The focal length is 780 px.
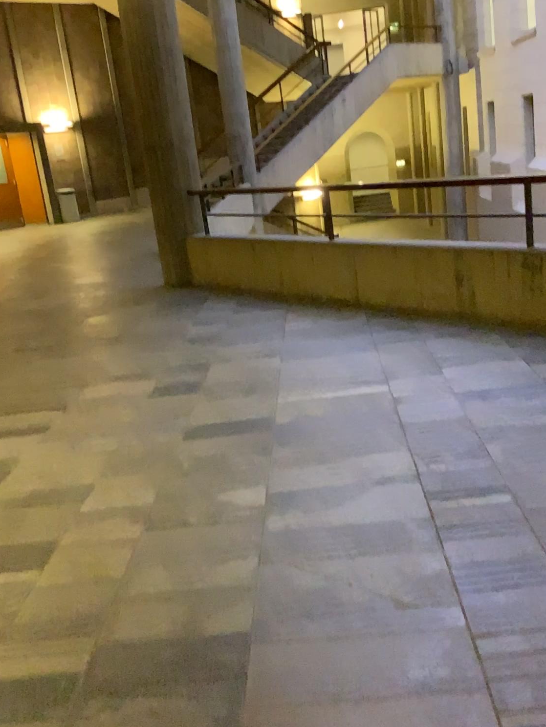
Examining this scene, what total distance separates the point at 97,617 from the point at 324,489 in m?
1.01

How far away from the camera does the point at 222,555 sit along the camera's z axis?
2.67m

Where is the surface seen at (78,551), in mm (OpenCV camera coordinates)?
(-691, 672, 2819)

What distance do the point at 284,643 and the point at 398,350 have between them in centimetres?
270

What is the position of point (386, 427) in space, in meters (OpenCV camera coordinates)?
(0.52, 0.29, 3.56)

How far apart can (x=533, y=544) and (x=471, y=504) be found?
335 mm

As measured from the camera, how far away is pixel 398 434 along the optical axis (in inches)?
137

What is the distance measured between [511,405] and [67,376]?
2.82 metres

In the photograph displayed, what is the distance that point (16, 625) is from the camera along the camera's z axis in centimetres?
244

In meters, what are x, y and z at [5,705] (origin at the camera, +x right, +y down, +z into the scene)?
(-0.69, 0.89, 2.08)

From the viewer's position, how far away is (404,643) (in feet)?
6.90

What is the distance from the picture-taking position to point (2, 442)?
4033 mm

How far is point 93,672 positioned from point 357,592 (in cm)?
78

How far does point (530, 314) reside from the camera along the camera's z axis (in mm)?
4797

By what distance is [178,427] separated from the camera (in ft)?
12.9

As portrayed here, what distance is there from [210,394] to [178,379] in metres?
0.41

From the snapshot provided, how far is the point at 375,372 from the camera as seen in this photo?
14.1ft

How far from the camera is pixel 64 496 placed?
10.8 feet
